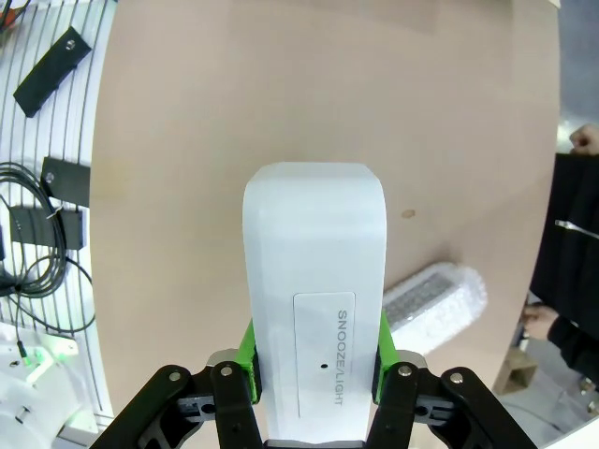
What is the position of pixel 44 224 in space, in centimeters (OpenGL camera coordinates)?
(-40.3, 1.3, -43.0)

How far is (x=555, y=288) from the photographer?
480 mm

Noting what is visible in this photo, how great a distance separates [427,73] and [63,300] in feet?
2.112

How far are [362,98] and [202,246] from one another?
23.0cm

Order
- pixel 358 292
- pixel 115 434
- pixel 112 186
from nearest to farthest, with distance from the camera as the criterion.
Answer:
1. pixel 115 434
2. pixel 358 292
3. pixel 112 186

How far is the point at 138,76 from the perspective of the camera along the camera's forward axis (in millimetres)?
298

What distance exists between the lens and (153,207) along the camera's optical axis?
33.1cm

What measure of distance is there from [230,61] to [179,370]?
305 mm

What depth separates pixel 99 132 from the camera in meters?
0.304

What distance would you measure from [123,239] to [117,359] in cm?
15.8

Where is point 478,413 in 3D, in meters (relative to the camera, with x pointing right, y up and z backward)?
(0.051, -0.052, -0.077)

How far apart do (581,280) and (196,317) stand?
58.4cm

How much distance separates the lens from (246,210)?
9.8cm

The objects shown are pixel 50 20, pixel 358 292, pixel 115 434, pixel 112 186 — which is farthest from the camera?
pixel 50 20

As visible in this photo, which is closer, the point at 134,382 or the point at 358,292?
the point at 358,292

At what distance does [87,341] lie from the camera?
0.501 metres

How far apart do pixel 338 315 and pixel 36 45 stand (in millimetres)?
618

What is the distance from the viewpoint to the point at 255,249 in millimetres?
98

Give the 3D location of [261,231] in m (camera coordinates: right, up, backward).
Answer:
(-0.011, 0.000, -0.096)

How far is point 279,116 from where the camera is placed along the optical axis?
329 mm

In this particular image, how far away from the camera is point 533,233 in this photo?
0.409 metres

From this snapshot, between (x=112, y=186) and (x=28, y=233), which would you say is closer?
(x=112, y=186)

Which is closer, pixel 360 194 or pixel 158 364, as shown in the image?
pixel 360 194
